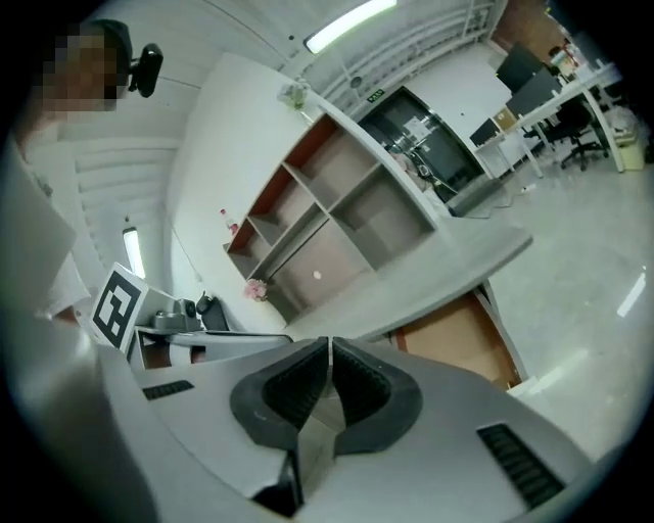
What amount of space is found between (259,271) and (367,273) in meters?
0.578

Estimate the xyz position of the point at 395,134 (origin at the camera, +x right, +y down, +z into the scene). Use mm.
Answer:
(1256, -2452, 2318)

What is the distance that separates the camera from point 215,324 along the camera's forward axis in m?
1.352

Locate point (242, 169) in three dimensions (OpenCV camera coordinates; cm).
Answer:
(-51.9, -55.1, 75.8)

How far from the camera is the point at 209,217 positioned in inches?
39.88

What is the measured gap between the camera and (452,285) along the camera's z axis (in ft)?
0.620

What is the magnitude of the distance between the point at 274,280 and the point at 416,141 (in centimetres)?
335.7

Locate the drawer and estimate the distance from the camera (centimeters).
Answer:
[461, 343], 21.4 centimeters

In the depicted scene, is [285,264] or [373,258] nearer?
[373,258]

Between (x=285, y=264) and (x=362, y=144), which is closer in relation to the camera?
(x=362, y=144)

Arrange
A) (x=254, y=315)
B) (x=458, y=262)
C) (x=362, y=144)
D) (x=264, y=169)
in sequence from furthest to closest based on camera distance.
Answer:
(x=254, y=315), (x=264, y=169), (x=362, y=144), (x=458, y=262)

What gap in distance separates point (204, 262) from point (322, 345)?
167.9cm

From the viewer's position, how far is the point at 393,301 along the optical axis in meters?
0.276

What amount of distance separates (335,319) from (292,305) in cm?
58.5

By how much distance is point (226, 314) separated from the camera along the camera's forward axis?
1.397 m

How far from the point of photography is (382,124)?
7.631 feet

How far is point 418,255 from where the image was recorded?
1.218 ft

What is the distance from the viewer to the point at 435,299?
19.3 centimetres
